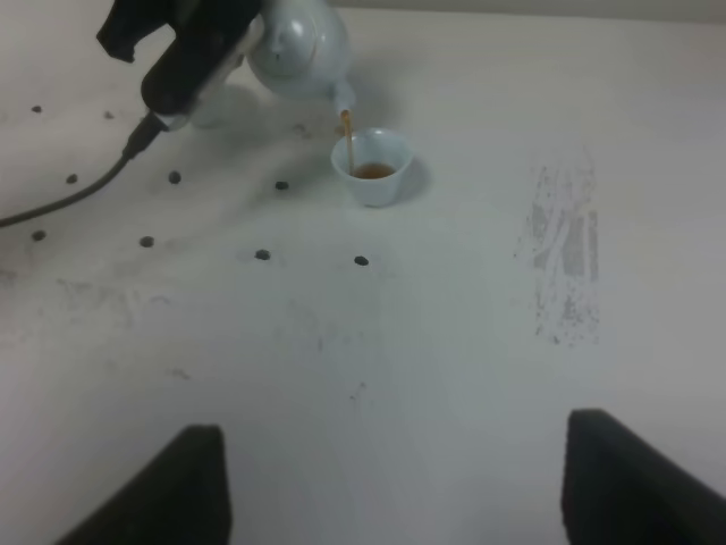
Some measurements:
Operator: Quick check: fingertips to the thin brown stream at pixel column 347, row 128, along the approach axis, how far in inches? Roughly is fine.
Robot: Approx. 17 in.
